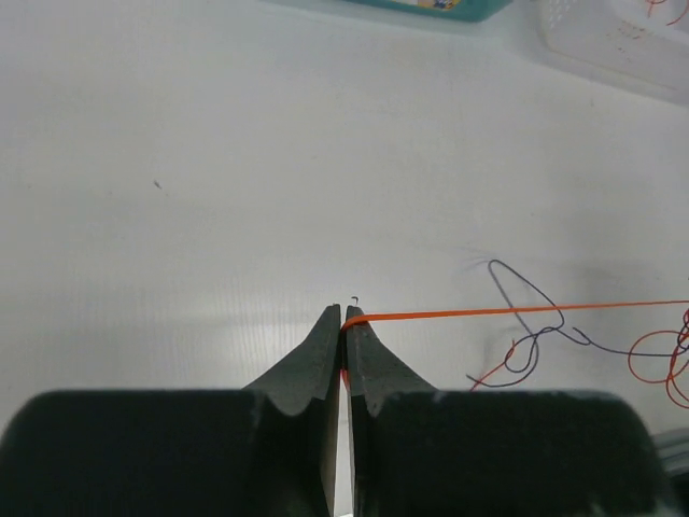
How far is the surface at 500,290 from where the picture was taken? Tell me briefly.

The surface at 500,290 sits about 0.434 meters away.

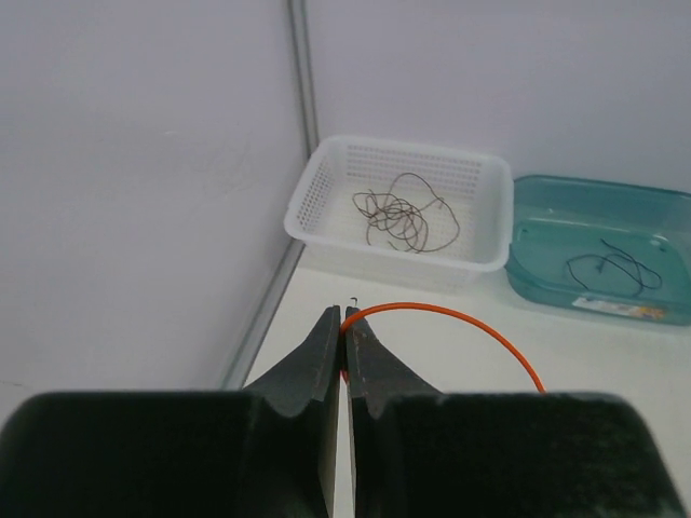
How far is the surface at 448,289 from where the picture was taken? Tell me briefly.

The surface at 448,289 sits about 0.702 meters away.

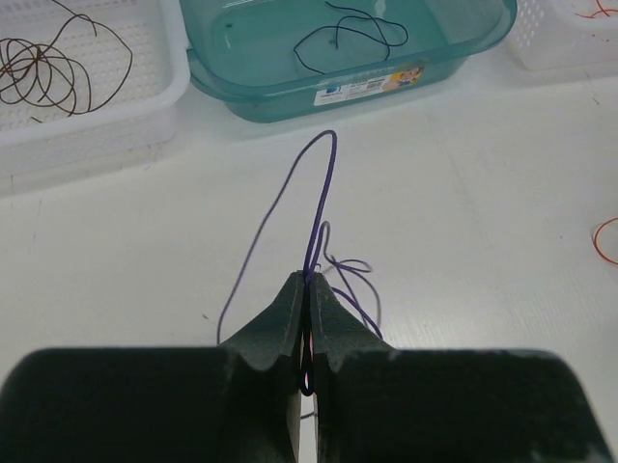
How far is the surface at 52,345 from where the picture was taken? Tell me briefly.

The surface at 52,345 sits about 0.360 meters away.

